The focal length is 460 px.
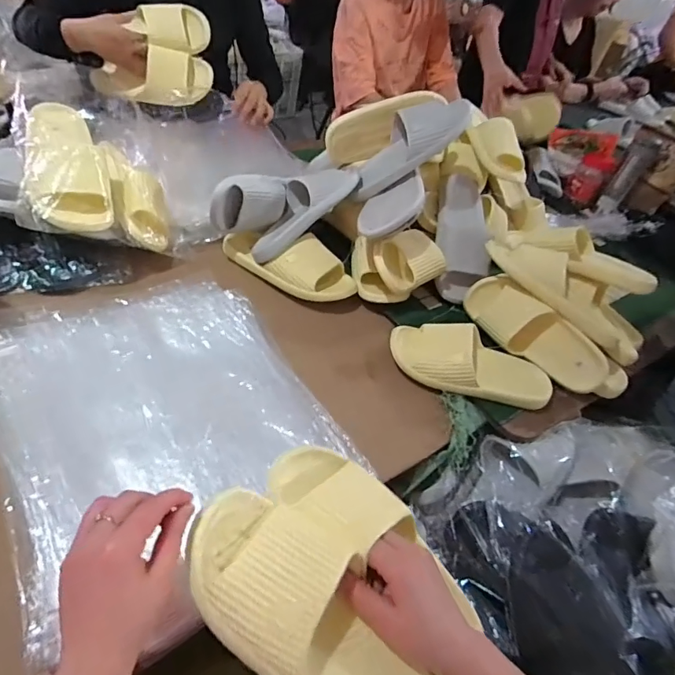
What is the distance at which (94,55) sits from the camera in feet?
3.41

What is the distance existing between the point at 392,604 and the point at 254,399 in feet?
0.96

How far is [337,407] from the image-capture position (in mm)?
696

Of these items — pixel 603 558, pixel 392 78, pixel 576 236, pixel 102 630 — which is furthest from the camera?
pixel 392 78

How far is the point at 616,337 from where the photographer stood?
2.596 feet

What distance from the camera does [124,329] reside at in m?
0.63

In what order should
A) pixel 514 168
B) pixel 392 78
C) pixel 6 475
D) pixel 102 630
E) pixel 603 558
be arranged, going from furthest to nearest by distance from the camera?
pixel 392 78 → pixel 514 168 → pixel 603 558 → pixel 6 475 → pixel 102 630

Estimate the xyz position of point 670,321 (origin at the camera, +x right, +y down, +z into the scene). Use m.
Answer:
(0.831, -0.040, 1.136)

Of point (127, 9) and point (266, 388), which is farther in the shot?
point (127, 9)

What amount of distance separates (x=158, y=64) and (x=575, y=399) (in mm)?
1121

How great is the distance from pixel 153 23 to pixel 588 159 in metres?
1.31

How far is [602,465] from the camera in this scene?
2.223 feet

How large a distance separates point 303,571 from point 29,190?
650mm

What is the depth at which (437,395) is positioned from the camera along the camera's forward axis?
0.71m

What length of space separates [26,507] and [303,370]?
0.38 m

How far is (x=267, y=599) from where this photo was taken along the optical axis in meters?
0.36

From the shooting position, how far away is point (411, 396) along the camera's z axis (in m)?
0.71

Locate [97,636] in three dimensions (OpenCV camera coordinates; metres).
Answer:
(-0.167, 0.208, 0.318)

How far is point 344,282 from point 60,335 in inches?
17.83

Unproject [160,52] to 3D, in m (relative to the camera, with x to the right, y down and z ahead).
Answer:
(-0.399, -0.644, 1.030)

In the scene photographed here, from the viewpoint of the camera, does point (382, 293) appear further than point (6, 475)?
Yes

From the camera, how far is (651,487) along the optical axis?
2.131 feet

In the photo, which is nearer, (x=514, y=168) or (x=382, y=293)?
(x=382, y=293)
